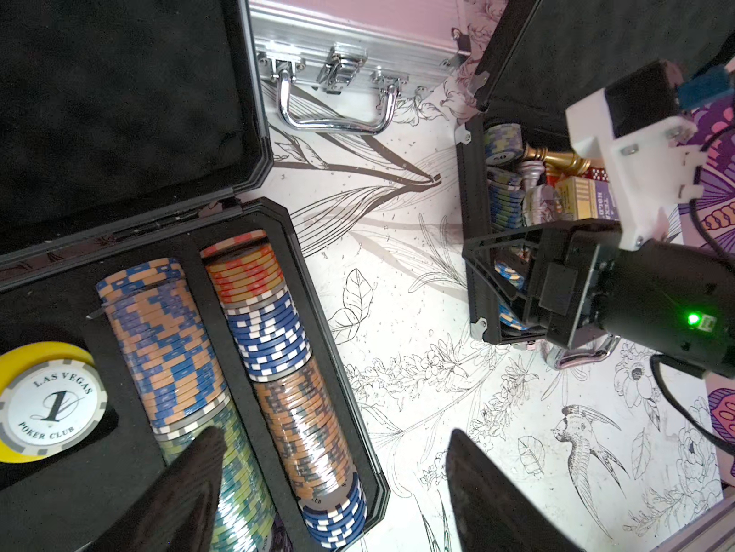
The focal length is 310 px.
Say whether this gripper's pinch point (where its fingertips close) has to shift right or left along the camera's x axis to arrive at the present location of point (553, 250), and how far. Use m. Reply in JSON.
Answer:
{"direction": "right", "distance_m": 0.122}

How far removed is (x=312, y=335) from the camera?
193 mm

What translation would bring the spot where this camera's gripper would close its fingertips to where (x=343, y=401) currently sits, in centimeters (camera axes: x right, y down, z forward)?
(-0.7, 2.7, 10.5)

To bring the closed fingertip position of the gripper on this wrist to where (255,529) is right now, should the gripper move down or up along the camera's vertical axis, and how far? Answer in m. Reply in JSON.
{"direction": "down", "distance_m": 0.074}

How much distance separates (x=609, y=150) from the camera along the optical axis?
0.188 m

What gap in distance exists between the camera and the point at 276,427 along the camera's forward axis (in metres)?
0.172

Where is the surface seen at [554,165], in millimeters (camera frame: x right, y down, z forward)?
(193, -109, 344)

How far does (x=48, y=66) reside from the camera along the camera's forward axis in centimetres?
11.7

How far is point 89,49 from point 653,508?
2.205 ft

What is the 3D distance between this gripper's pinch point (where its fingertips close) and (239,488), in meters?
0.098

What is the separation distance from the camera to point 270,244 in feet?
0.606

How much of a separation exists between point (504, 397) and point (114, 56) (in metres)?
0.385

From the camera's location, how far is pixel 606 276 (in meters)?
0.193

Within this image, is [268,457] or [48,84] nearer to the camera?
[48,84]

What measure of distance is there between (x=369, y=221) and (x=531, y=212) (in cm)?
16.6

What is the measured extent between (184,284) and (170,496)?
0.118 m

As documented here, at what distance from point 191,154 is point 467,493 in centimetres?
19.3

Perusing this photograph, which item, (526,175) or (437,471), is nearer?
(437,471)

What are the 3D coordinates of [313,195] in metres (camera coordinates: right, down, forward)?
(-0.047, -0.063, 0.253)

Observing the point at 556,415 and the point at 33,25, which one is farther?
the point at 556,415

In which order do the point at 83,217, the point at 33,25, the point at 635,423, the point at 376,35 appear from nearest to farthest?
the point at 33,25, the point at 83,217, the point at 376,35, the point at 635,423

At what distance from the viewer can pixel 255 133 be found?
0.168 metres

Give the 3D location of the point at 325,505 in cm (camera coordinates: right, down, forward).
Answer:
(-2.5, 12.3, 17.8)

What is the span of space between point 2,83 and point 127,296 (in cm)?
9.5

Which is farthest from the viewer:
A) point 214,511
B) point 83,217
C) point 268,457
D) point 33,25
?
point 268,457

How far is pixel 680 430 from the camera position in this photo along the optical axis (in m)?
0.471

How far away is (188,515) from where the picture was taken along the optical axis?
72mm
